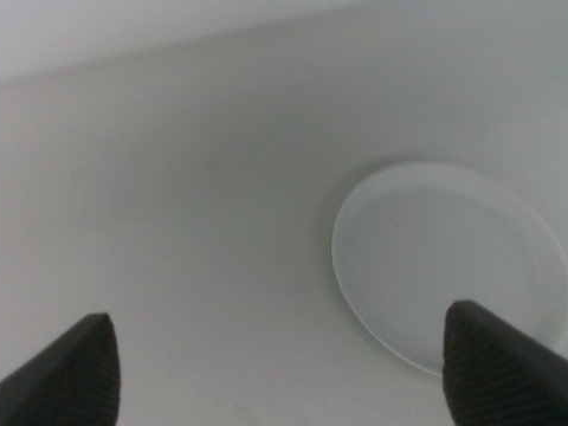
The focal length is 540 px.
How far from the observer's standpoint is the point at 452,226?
19.10 inches

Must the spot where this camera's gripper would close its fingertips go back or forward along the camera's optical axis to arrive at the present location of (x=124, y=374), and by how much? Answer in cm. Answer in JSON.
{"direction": "forward", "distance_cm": 26.1}

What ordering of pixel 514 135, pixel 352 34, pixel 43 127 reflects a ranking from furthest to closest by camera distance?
pixel 352 34 > pixel 514 135 > pixel 43 127

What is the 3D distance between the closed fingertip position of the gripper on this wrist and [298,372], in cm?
29.0

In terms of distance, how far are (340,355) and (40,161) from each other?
311mm

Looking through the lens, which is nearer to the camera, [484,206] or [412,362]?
[412,362]

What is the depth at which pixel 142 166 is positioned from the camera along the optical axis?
19.19 inches

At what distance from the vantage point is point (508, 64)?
0.640 meters

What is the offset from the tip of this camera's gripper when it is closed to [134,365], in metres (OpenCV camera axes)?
(-0.108, 0.079, 0.266)

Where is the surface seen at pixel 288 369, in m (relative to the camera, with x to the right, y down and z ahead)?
(0.003, 0.116, 0.396)

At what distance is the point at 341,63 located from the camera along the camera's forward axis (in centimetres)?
60.5

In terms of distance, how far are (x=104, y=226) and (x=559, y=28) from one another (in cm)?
61.1

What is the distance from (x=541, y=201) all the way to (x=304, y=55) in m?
0.287

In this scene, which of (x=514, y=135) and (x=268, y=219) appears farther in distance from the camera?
(x=514, y=135)

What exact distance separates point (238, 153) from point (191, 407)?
238 mm

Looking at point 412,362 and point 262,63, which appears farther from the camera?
point 262,63

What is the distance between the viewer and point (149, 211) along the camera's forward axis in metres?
0.461

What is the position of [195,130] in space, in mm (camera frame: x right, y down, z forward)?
(-86, -80, 521)

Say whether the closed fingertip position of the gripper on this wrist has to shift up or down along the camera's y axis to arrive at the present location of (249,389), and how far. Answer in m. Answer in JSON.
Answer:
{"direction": "down", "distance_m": 0.096}

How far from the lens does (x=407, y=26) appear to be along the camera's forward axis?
642 mm

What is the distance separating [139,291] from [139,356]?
0.172 feet

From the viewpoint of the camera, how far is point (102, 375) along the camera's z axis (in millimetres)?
109

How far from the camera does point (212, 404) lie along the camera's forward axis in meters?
0.376

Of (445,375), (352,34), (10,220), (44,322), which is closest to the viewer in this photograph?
(445,375)

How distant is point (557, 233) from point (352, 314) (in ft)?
0.702

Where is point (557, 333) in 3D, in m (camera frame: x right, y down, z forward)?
(0.216, 0.095, 0.433)

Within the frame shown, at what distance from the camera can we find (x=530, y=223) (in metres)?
0.498
